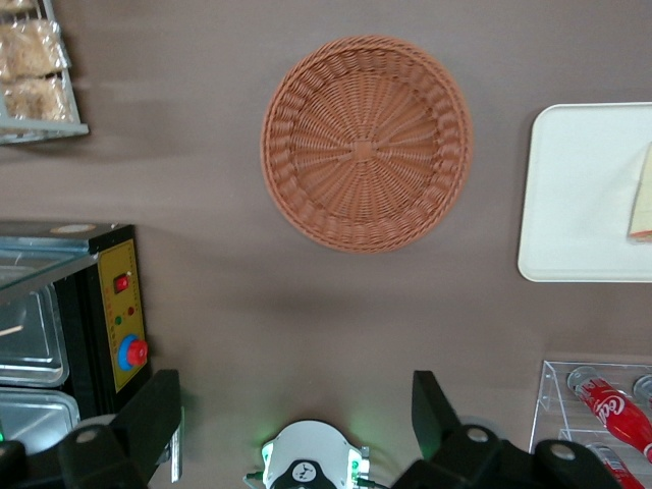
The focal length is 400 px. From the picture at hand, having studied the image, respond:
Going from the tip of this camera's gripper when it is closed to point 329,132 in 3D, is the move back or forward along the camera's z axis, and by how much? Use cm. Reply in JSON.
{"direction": "forward", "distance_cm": 42.0}

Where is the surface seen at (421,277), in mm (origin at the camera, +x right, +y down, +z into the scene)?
(150, 45, 644)

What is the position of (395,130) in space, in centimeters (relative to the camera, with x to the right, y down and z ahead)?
(9.7, -17.2, 57.2)

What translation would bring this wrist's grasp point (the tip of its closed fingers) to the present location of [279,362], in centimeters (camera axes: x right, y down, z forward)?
(-7.6, 14.8, 54.3)

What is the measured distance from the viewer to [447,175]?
1.841 ft

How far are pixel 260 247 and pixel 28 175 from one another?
0.407 metres

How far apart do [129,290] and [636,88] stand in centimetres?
81.3

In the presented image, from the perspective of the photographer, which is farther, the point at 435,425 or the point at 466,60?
the point at 466,60

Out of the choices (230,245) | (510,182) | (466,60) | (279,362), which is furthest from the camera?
(279,362)

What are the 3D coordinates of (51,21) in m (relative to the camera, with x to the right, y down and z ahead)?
(-0.399, -0.328, 0.567)

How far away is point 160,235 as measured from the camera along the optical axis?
66.3 cm

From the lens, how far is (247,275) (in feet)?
2.193

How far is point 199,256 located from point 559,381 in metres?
0.649

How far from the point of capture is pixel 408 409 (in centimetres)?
71.0

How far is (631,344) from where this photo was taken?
64.5 centimetres

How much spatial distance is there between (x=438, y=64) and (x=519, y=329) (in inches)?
17.13

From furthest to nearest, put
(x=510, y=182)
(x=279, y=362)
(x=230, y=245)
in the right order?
(x=279, y=362)
(x=230, y=245)
(x=510, y=182)

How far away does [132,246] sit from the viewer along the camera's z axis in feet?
2.136

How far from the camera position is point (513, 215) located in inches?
23.85

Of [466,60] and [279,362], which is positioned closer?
[466,60]

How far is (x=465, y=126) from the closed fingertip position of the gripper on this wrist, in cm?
46.4

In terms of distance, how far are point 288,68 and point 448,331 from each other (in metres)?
0.488

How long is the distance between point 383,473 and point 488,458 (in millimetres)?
759

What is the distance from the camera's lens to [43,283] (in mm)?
464

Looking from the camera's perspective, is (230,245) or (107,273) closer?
(107,273)

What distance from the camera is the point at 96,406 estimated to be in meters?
0.602

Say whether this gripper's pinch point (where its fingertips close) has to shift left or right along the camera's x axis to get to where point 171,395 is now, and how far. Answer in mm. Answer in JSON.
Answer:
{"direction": "left", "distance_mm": 45}
